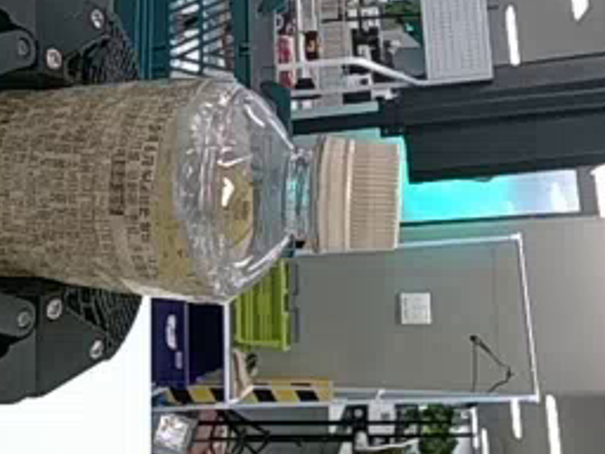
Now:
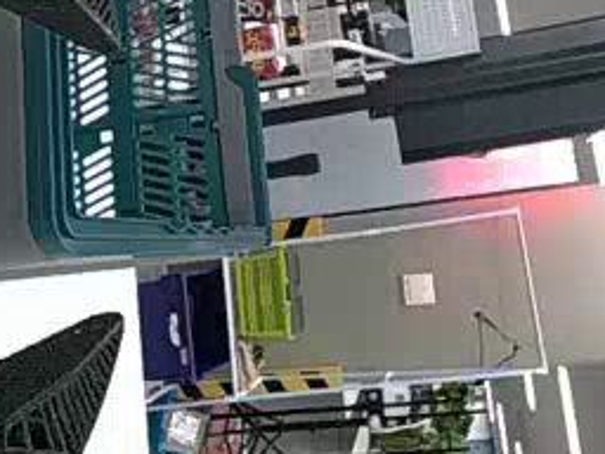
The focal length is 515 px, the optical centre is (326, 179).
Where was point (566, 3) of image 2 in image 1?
[575, 35]
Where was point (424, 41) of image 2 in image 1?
[438, 64]
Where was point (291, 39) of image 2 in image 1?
[309, 53]
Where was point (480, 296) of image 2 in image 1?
[477, 320]
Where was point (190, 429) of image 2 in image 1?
[177, 433]
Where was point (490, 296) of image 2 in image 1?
[486, 321]
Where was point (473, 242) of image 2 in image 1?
[473, 265]
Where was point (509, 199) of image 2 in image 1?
[510, 225]
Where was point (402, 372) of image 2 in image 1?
[395, 390]
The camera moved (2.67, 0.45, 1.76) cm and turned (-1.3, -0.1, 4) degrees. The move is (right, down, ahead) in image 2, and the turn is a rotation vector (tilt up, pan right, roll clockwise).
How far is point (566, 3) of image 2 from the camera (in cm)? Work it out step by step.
Match in image 1: (575, 35)
Lens distortion: small
With the camera's turn undone = (575, 35) rotated by (1.3, 0.1, -4) degrees = (567, 5)
Shift in y = 5 − 3 = 2 px, too small to triangulate
Depth by eye ≈ 403.3 cm
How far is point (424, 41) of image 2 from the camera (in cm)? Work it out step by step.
Match in image 1: (438, 64)
Lens distortion: small
With the camera's turn undone = (438, 64) rotated by (1.3, 0.1, -4) degrees = (431, 44)
Shift in x = 431 − 424 = 7 px, too small to triangulate
Depth by eye ≈ 152.3 cm
